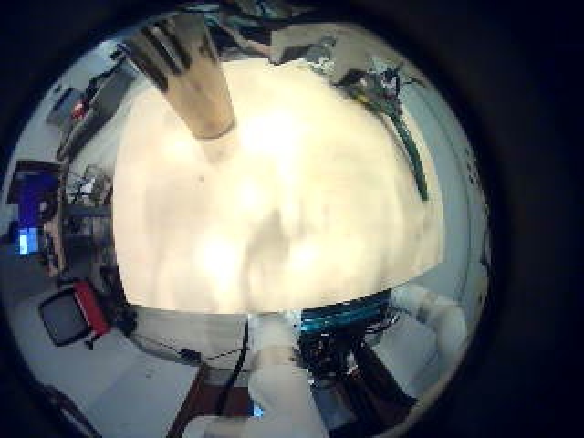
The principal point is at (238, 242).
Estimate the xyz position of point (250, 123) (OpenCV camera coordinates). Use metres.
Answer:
(0.022, -0.261, 0.236)

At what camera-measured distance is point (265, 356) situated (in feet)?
0.598

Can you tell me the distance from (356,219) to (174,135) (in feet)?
1.506

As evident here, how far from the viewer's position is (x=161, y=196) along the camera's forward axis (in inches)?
10.75

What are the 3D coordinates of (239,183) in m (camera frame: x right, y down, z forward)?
(-0.002, -0.116, 0.252)

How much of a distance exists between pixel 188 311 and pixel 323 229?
350 millimetres

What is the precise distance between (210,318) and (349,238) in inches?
48.39

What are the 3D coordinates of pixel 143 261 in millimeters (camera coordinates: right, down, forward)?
(-245, 48, 296)

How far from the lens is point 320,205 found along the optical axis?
23.9 centimetres

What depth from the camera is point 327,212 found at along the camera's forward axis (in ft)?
0.782

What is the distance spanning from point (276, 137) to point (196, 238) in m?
0.270

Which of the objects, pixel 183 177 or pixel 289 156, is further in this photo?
pixel 183 177

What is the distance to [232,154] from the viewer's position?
248 millimetres

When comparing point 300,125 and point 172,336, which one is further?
point 172,336

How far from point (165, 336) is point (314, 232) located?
176.1 cm

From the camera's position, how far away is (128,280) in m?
0.310

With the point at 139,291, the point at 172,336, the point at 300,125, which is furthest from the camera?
the point at 172,336

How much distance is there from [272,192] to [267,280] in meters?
0.172

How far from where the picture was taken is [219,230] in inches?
10.48

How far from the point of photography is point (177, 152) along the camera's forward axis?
259 mm

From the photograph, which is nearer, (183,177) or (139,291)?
(183,177)

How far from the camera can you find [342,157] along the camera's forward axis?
221mm

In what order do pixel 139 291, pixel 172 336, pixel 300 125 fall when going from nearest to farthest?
1. pixel 300 125
2. pixel 139 291
3. pixel 172 336
